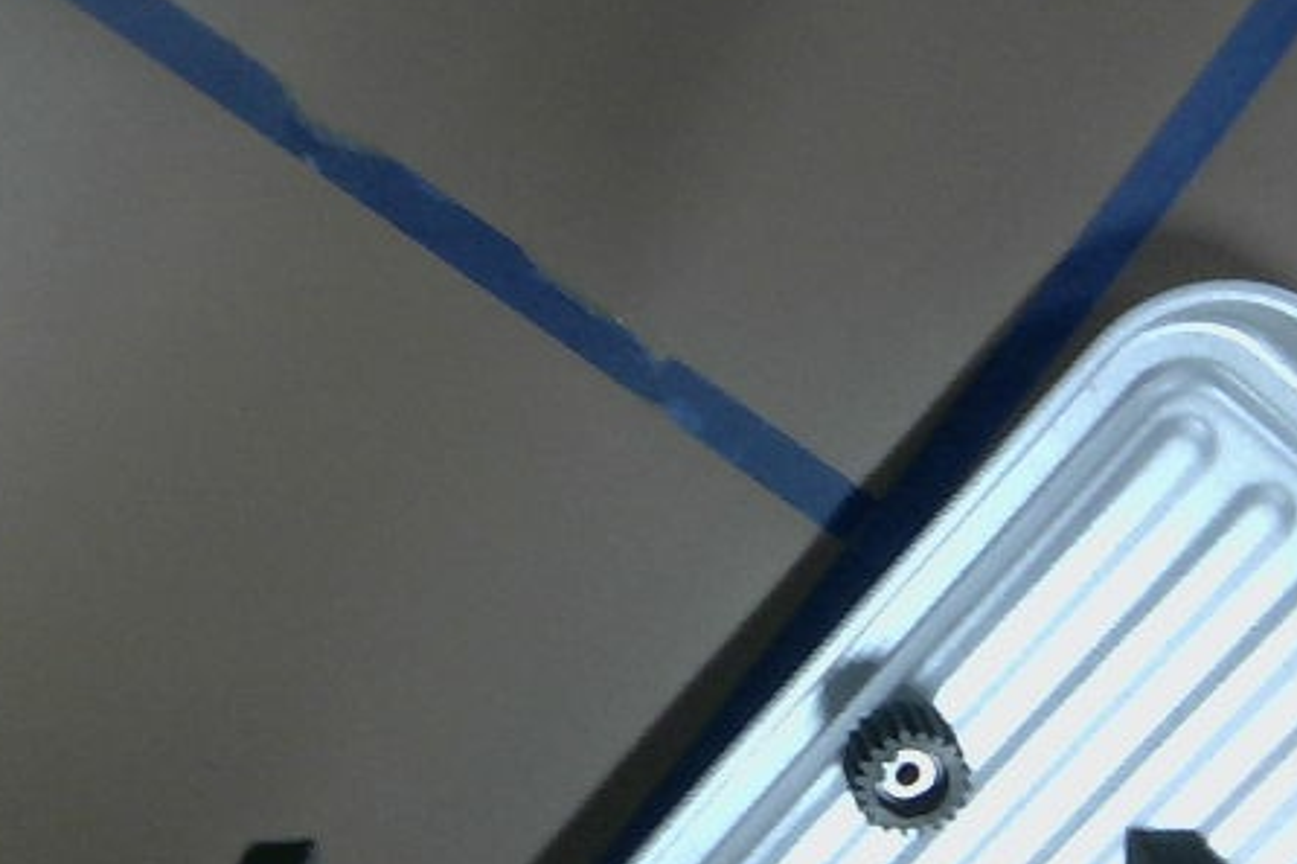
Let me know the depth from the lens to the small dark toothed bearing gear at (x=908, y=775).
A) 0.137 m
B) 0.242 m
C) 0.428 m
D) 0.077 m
B
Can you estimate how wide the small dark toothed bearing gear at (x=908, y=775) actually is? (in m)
0.020 m
